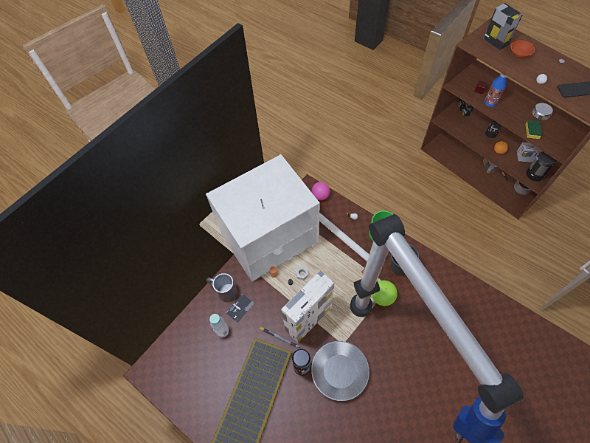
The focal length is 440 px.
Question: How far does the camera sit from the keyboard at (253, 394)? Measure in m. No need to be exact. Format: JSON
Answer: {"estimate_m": 1.3}

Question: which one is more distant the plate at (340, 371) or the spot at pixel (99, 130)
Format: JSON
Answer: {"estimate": "spot at pixel (99, 130)"}

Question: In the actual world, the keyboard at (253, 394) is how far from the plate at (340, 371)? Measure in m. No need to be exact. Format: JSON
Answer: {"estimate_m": 0.3}

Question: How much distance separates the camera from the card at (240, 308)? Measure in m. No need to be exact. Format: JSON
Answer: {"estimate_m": 1.5}

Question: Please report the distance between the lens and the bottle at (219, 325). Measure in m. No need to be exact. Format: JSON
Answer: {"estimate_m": 1.3}

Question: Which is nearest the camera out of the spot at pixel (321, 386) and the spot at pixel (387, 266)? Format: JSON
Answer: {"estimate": "spot at pixel (321, 386)"}

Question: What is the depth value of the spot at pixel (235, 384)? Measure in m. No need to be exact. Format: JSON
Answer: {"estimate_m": 1.3}

